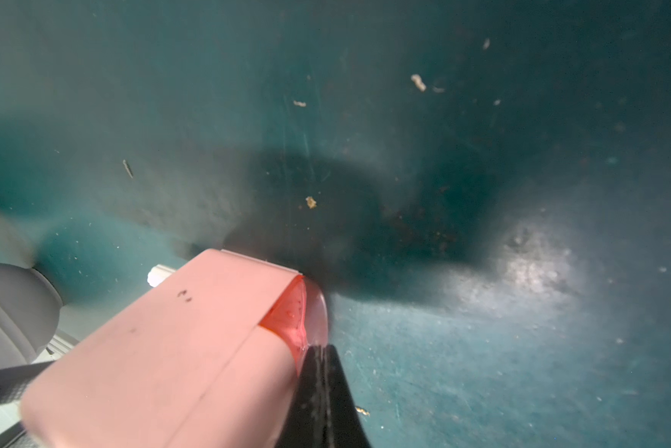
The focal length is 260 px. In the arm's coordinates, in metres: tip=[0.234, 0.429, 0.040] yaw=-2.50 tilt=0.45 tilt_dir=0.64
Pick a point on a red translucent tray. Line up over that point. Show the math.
Red translucent tray: at (295, 315)
Going straight down, the gripper lands at: (337, 314)
Offset right in the image ≈ -0.012 m
Offset up in the image ≈ 0.009 m
Image right, in the arm's axes = (cos(yaw), sin(yaw)) = (cos(-2.50), sin(-2.50)) = (-0.801, -0.598)
Image up, in the arm's axes = (-sin(yaw), cos(yaw)) = (0.598, -0.801)
Move = offset right * image right + offset up * image up = -0.012 * (-0.801, -0.598) + 0.009 * (0.598, -0.801) = (0.015, 0.000) m
Target = tip + move = (0.234, 0.429) + (0.015, 0.000) = (0.249, 0.429) m
Distance to move = sqrt(0.015^2 + 0.000^2) = 0.015 m
Already lined up (within 0.02 m)? 0.015 < 0.02, so yes
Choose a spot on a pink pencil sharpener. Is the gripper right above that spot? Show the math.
Pink pencil sharpener: at (165, 349)
Going straight down, the gripper lands at: (337, 314)
Offset right in the image ≈ -0.038 m
Offset up in the image ≈ 0.018 m, ignoring height (the point only appears below the landing spot because of the viewpoint)
Image right, in the arm's axes = (cos(yaw), sin(yaw)) = (cos(-2.50), sin(-2.50)) = (-0.801, -0.598)
Image up, in the arm's axes = (-sin(yaw), cos(yaw)) = (0.598, -0.801)
Move = offset right * image right + offset up * image up = -0.038 * (-0.801, -0.598) + 0.018 * (0.598, -0.801) = (0.041, 0.008) m
Target = tip + move = (0.234, 0.429) + (0.041, 0.008) = (0.275, 0.437) m
Distance to move = sqrt(0.041^2 + 0.008^2) = 0.042 m
Lined up (within 0.02 m)? 0.042 >= 0.02, so no
